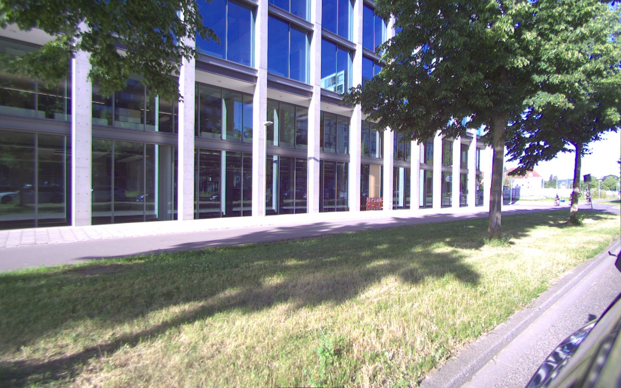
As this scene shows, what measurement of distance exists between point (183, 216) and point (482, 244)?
11233 mm

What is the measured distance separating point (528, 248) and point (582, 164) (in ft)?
34.3

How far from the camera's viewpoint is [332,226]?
12611 mm

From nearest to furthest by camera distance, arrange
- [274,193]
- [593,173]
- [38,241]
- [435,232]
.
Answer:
1. [38,241]
2. [435,232]
3. [274,193]
4. [593,173]

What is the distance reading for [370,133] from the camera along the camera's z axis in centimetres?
2495

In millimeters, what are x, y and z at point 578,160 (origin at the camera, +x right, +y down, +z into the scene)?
(12918, -1358, 15236)

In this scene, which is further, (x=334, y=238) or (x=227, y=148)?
(x=227, y=148)

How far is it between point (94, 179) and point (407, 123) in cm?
1251

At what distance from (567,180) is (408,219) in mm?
49202

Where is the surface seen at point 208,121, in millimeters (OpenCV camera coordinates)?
(-8290, -5656, 27241)

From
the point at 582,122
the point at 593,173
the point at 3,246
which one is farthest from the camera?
the point at 593,173

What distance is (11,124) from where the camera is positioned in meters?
11.5

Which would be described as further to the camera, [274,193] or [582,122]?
[274,193]

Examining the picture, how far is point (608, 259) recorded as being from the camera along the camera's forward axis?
7.21 metres

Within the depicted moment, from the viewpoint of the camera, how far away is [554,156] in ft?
58.0

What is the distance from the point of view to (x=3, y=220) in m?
12.9

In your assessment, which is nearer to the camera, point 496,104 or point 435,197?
point 496,104

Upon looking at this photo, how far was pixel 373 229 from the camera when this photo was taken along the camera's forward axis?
1228cm

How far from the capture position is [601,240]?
30.1 ft

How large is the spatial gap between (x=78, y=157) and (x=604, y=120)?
22039mm

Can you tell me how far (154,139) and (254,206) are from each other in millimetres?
5530

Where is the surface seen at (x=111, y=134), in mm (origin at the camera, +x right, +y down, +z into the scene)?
(-8221, -2274, 13568)

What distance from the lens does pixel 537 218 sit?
17.0 meters
